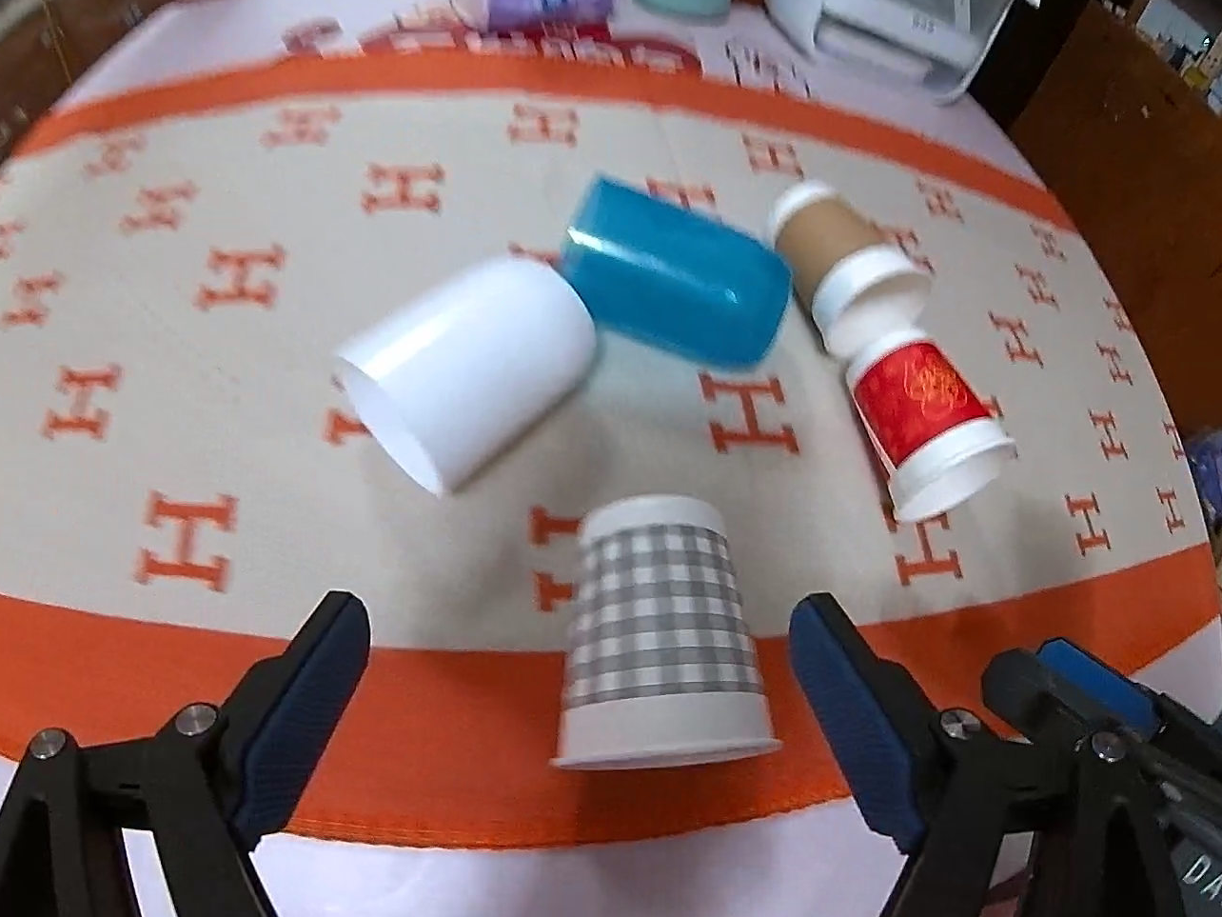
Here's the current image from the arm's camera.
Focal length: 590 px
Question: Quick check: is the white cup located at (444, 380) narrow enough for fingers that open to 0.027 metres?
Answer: no

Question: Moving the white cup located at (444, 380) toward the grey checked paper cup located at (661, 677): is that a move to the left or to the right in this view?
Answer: right

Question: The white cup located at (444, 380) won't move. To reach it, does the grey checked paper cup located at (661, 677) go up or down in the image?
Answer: up

